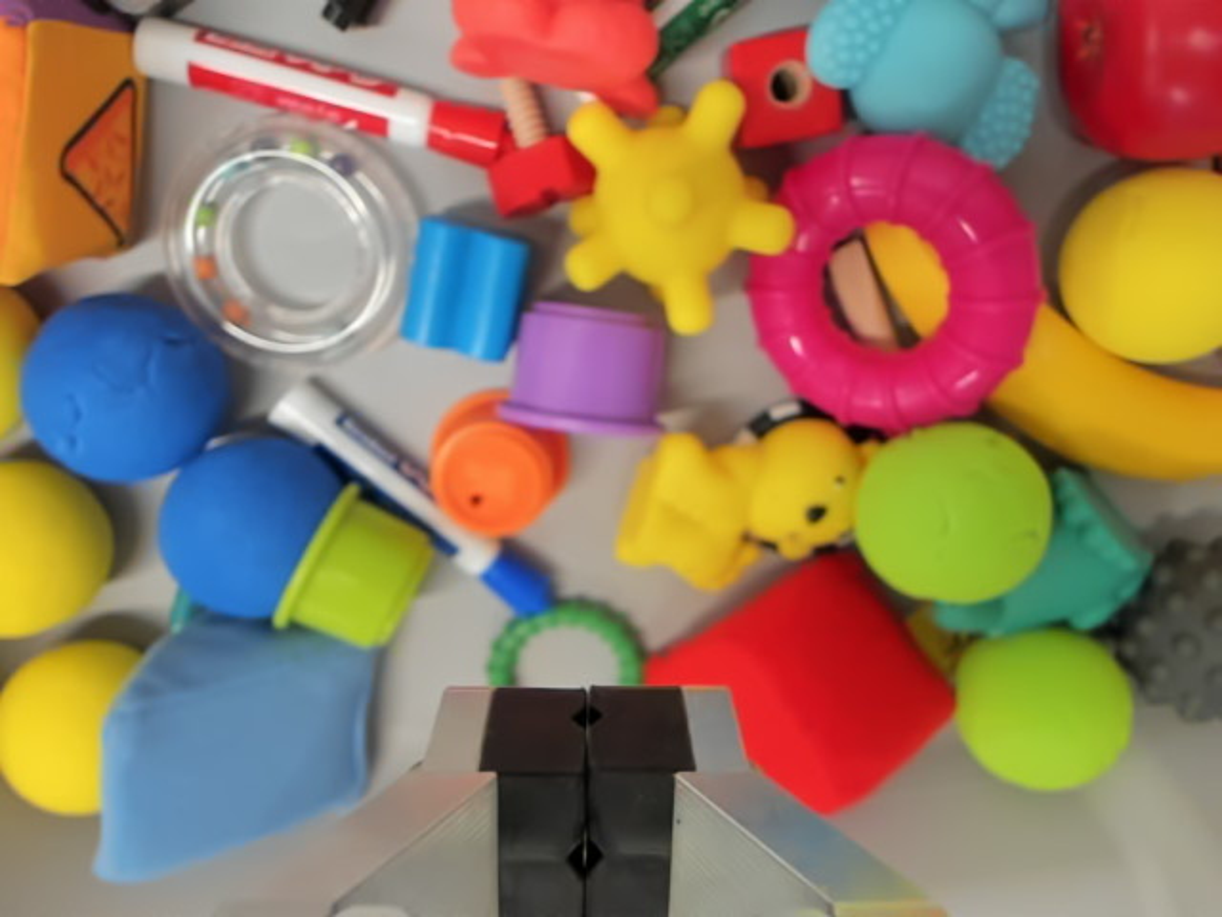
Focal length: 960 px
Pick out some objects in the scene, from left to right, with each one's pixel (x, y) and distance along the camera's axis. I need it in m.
1. yellow ball: [18, 321]; 0.326 m
2. yellow ball: [54, 709]; 0.344 m
3. yellow ball: [56, 539]; 0.334 m
4. blue ball: [121, 388]; 0.301 m
5. red marker: [165, 50]; 0.309 m
6. blue ball: [237, 522]; 0.311 m
7. blue marker: [308, 413]; 0.344 m
8. orange cup: [493, 476]; 0.329 m
9. red block: [524, 182]; 0.309 m
10. purple cup: [594, 371]; 0.304 m
11. yellow spiky toy: [671, 201]; 0.282 m
12. yellow bear toy: [695, 511]; 0.333 m
13. red block: [785, 104]; 0.300 m
14. red block: [833, 694]; 0.329 m
15. green ball: [948, 512]; 0.293 m
16. pink ring: [988, 247]; 0.282 m
17. green ball: [1039, 709]; 0.334 m
18. yellow ball: [1140, 272]; 0.295 m

